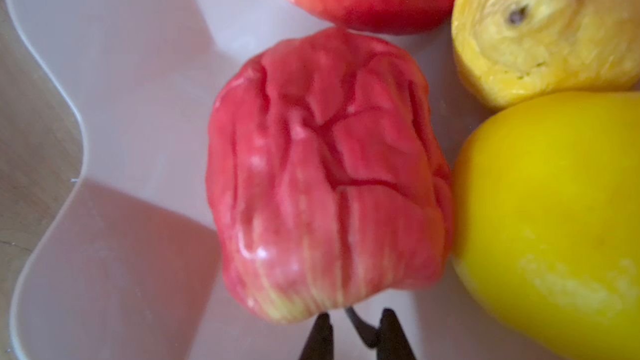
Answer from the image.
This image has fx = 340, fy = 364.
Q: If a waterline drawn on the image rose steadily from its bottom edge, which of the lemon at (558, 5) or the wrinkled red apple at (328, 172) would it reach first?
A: The wrinkled red apple.
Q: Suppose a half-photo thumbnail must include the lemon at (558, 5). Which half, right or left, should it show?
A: Right.
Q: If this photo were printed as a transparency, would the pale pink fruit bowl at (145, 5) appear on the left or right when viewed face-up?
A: Left.
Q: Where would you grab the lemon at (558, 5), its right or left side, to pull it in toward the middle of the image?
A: Left.
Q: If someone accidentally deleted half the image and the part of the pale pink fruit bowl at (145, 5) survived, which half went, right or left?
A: Right.
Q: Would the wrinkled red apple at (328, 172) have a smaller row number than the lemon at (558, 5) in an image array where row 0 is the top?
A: No.
